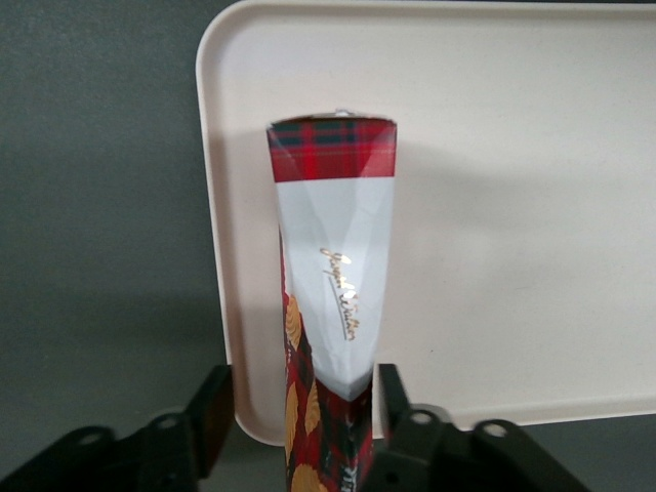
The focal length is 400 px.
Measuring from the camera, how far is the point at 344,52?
0.678ft

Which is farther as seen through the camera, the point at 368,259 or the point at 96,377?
the point at 96,377

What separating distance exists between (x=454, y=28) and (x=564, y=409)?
0.27 meters

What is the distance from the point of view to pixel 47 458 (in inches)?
3.81

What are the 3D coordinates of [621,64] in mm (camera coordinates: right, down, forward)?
(163, -105, 222)

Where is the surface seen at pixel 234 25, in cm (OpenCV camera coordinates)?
(-4.8, -11.2, 19.6)

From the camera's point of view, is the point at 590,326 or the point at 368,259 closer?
the point at 368,259

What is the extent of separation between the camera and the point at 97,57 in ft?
0.65

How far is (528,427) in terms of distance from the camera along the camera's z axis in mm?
296

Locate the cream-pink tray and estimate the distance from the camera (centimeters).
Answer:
[513, 204], 24.1 centimeters

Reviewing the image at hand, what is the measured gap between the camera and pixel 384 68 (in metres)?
0.21

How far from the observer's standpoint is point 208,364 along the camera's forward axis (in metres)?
0.26

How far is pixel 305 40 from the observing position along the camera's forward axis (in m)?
0.20

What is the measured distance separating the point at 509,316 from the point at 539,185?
0.288 ft

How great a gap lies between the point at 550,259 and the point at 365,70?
0.547 ft

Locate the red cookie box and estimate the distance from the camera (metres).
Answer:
[334,256], 0.121 metres

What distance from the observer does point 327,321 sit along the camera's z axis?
127 mm

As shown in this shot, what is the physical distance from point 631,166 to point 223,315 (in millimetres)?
265
